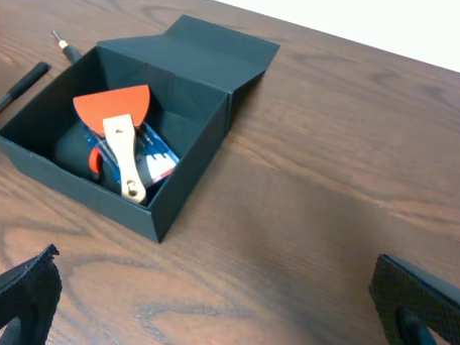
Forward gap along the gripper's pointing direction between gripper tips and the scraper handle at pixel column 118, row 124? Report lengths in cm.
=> Around 30.0 cm forward.
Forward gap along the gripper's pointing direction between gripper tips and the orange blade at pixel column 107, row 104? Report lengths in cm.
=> Around 33.1 cm forward.
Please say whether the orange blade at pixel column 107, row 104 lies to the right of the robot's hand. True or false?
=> false
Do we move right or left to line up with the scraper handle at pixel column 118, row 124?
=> Should be left.
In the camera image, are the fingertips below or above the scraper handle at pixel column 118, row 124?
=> In the camera image, the fingertips are below the scraper handle at pixel column 118, row 124.
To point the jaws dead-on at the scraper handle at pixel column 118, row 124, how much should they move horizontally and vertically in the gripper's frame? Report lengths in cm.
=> Shift 11.4 cm left and 5.0 cm down.
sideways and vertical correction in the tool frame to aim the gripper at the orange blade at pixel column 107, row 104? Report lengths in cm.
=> Shift 13.5 cm left and 3.4 cm down.
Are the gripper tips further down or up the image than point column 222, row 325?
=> The gripper tips are further up in the image.
